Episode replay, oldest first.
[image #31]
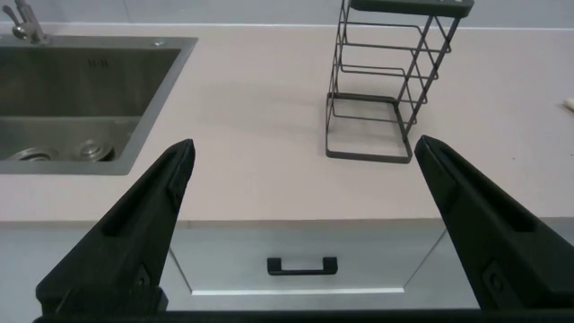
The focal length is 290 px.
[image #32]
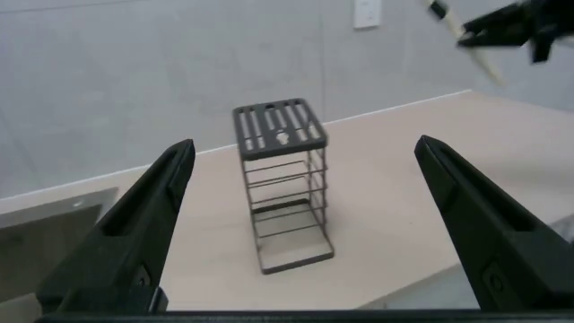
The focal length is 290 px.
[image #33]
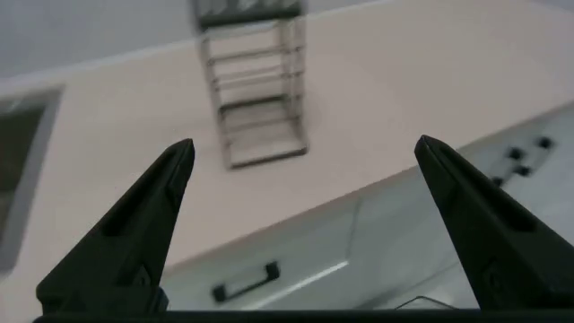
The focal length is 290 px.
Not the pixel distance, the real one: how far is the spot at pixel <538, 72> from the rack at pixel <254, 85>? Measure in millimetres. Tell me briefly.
It comes to 508 mm.
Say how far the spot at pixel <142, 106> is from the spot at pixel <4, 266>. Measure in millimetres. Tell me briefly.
Best guess: 273 mm.
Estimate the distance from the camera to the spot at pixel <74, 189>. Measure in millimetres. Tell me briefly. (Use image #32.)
Somewhere near 690 mm.
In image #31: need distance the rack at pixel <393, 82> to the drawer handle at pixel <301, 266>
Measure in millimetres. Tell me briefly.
The distance is about 358 mm.
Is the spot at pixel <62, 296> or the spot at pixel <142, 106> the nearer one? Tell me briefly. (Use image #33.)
It looks like the spot at pixel <62, 296> is nearer.
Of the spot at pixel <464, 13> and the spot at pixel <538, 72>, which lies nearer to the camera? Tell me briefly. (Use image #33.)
The spot at pixel <538, 72> is the nearer one.
